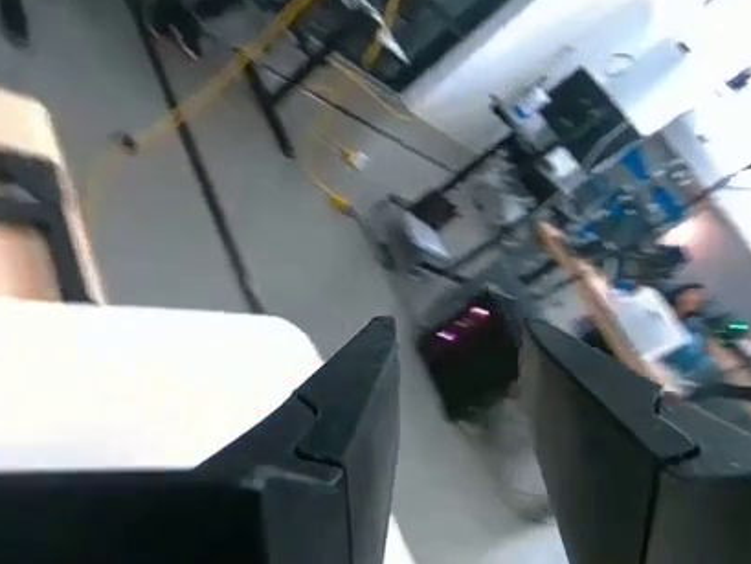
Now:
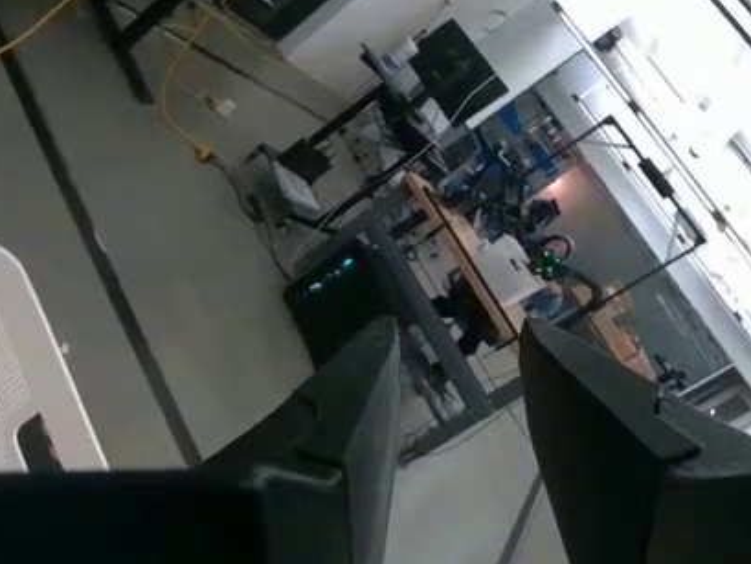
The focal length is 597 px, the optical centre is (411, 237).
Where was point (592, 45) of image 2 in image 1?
[725, 84]
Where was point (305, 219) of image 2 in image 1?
[435, 267]
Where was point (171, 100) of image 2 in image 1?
[314, 155]
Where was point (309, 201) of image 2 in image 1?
[439, 249]
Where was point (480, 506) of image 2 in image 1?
out of view
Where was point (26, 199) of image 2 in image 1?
[194, 250]
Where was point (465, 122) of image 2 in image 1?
[593, 168]
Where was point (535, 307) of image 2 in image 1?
[677, 363]
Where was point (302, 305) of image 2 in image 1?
[436, 357]
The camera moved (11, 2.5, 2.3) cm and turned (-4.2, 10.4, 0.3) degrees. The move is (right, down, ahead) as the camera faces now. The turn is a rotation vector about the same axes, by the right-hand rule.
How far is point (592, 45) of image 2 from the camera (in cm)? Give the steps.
Match in image 1: (725, 84)
Lens distortion: small
With the camera's turn undone = (725, 84) rotated by (4.2, -10.4, -0.3) degrees = (601, 48)
Parallax in x = 601 - 592 = 9 px, too small to triangulate
Depth: about 513.0 cm
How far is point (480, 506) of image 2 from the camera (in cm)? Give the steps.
Match in image 1: out of view, so can't triangulate
Depth: about 336.4 cm
